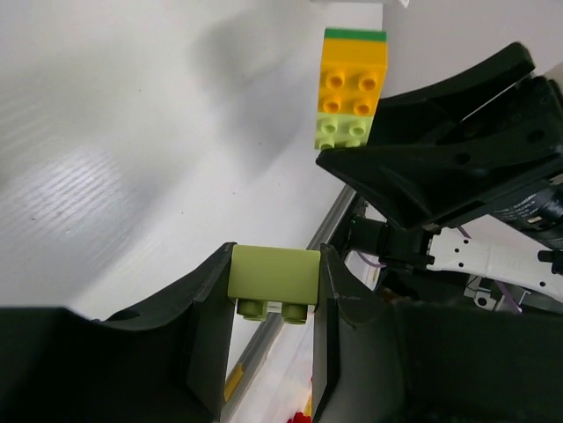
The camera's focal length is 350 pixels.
depth of the spot at pixel (218, 343)
I need it in cm. Return JSON.
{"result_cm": 11}
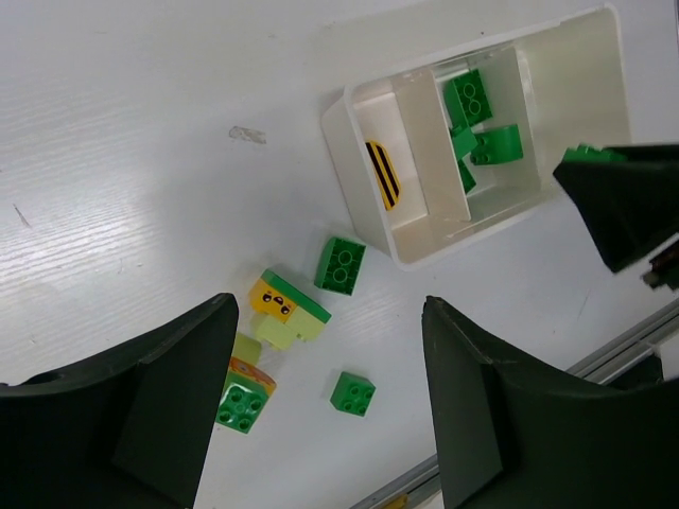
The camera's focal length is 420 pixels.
depth of the spot at pixel (386, 404)
I need it in cm. Return JSON.
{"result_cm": 43}
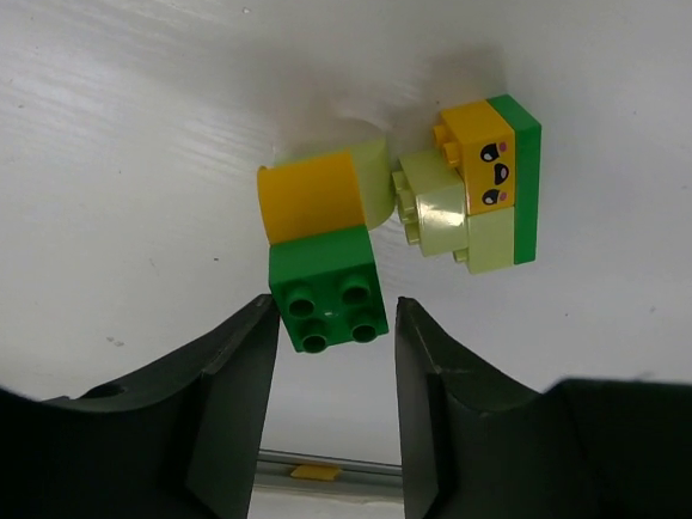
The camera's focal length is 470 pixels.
depth of the spot at pixel (439, 451)
I need it in cm. Return JSON.
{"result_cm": 7}
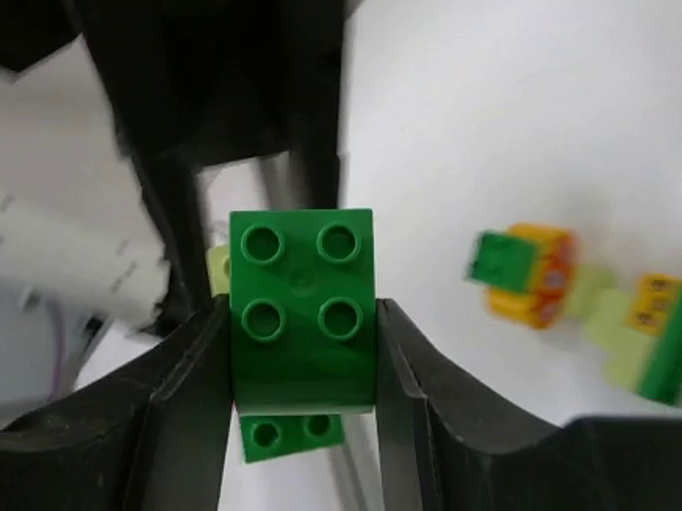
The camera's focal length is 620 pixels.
depth of the spot at pixel (127, 211)
I need it in cm. Return JSON.
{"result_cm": 87}
